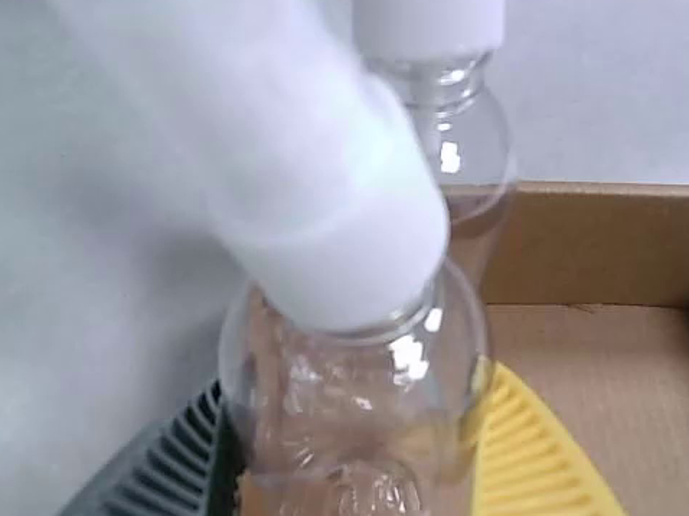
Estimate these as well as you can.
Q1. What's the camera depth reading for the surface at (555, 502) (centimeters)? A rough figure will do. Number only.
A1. 9

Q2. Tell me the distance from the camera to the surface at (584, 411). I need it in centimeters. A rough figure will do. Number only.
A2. 19

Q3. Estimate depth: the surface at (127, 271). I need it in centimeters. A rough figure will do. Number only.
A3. 21

